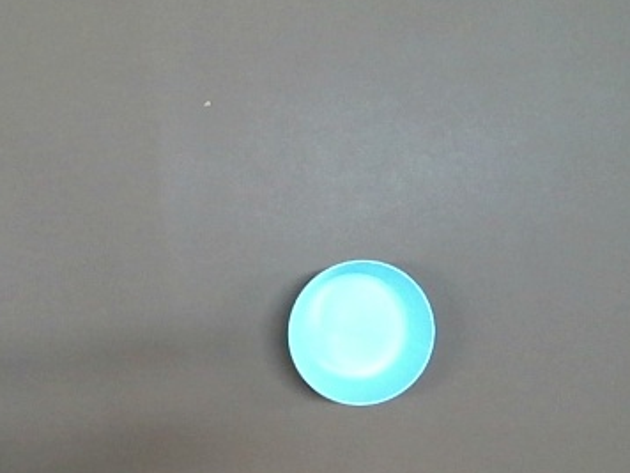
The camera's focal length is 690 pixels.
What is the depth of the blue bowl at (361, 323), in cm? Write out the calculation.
True size ≈ 12.2 cm
Opposite edges: (289, 333), (434, 333)
Size in pixels = 434 - 289 = 145 px
Depth = focal length × true size / size in pixels = 690 × 12.2 / 145 = 58.1 cm
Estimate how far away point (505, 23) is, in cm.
56.8
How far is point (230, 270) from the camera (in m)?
0.596
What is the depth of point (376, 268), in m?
0.576
